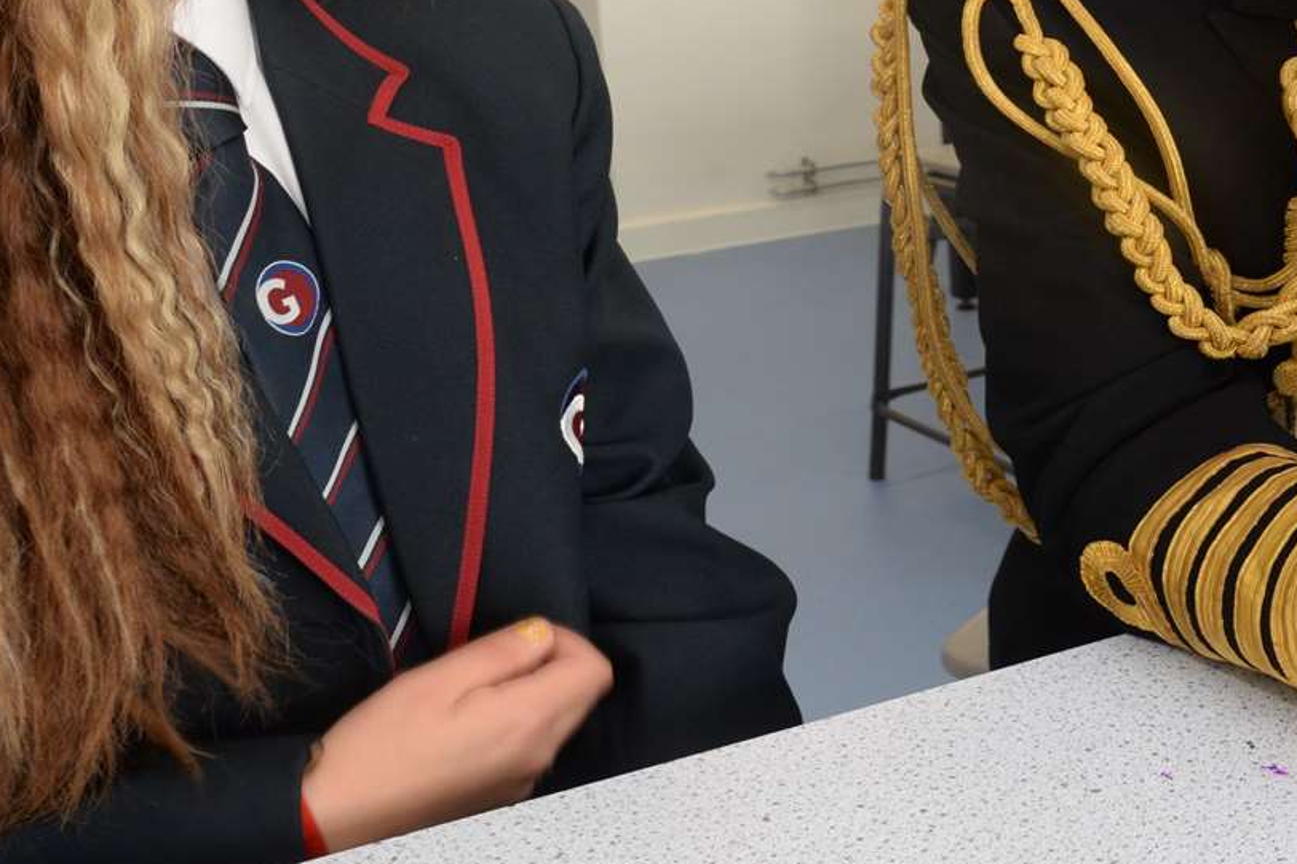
the red and navy striped tie @ [291, 332] z-depth	1.095 m
